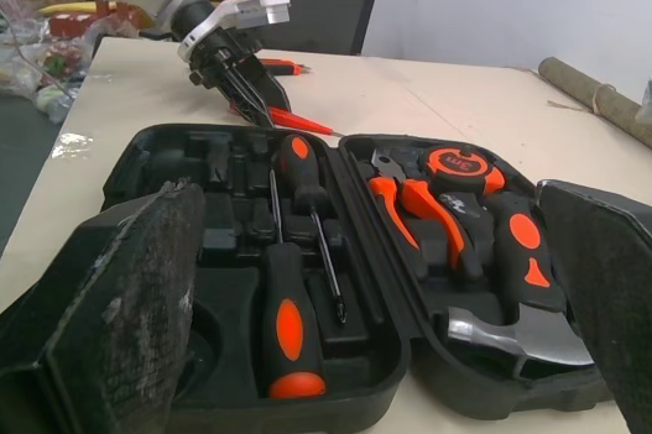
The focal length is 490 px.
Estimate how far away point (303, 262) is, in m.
0.277
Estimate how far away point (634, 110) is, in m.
0.640
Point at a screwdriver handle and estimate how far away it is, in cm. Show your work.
Pixel: (291, 338)
Opposite edges: (263, 324), (314, 317)
Size in pixels = sqrt((314 - 263)**2 + (324 - 317)**2) = 51 px
Actual size ~ 2.4 cm
Depth = focal length * actual size / size in pixels = 490 * 2.4 / 51 = 23.1 cm
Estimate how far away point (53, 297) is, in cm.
5.7
